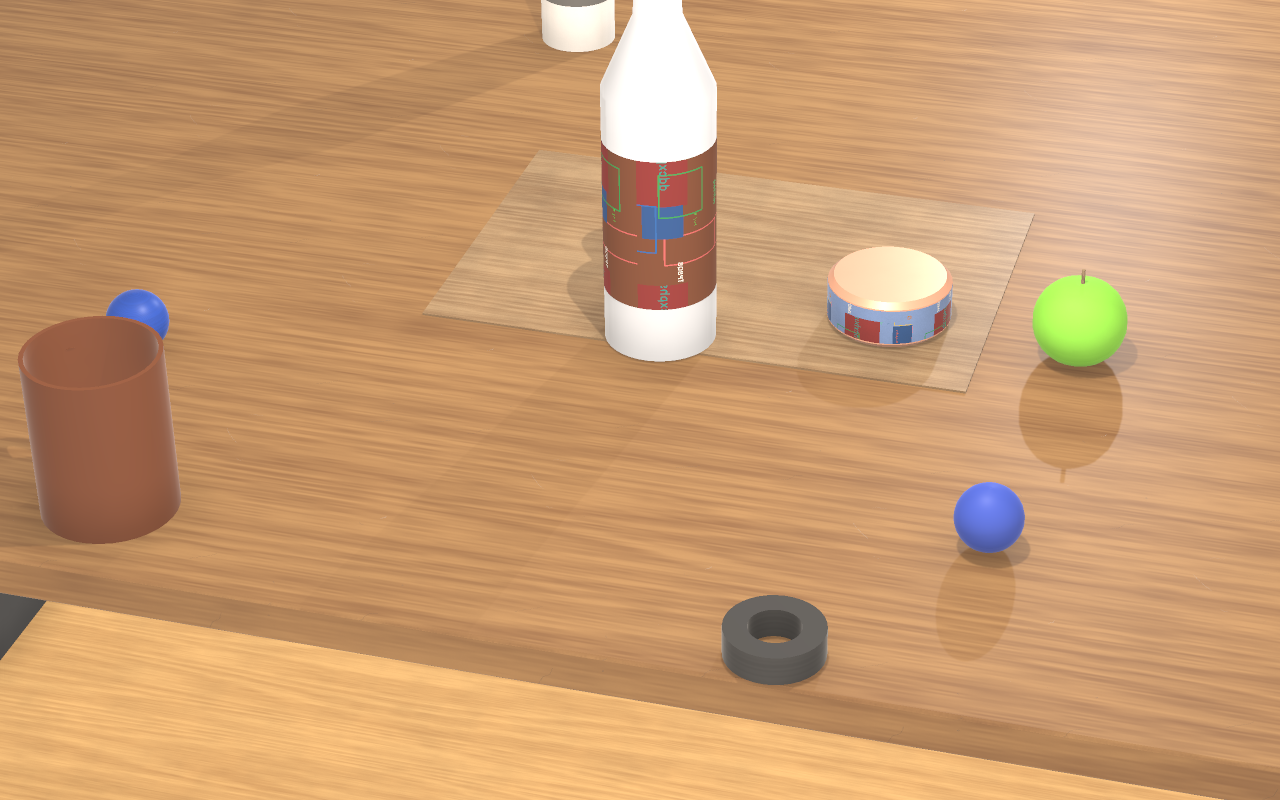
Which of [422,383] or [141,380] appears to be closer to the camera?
[141,380]

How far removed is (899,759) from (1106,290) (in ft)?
3.310

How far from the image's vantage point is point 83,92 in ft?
7.559

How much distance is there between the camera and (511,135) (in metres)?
2.231

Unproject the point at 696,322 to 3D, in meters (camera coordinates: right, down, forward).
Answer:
(0.038, -0.052, 1.935)

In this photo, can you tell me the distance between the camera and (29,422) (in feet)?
5.738

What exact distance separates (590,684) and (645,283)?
33.6 cm

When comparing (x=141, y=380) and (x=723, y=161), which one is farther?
(x=723, y=161)

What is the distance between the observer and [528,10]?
2.427m

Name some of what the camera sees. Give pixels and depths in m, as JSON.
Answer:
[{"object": "mug", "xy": [100, 430], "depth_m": 1.728}]

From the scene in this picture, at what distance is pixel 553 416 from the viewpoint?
1.888 meters

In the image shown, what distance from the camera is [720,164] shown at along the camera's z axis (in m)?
2.186

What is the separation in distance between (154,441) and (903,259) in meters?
0.542

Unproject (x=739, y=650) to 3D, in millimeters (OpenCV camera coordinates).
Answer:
(56, 142, 1640)

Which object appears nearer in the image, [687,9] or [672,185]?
[672,185]

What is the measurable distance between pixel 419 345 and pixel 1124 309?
1.556 ft

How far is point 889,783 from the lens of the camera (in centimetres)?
279.2

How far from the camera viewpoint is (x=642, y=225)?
74.33 inches
